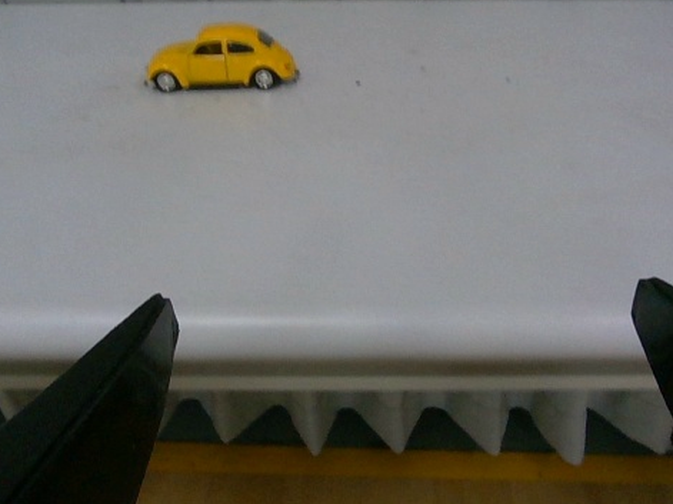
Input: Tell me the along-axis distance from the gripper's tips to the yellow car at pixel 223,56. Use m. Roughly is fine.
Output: 0.38 metres
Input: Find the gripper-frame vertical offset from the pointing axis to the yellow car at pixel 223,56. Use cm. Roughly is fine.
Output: 8 centimetres down
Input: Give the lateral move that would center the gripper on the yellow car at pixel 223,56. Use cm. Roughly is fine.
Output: 10 centimetres to the left
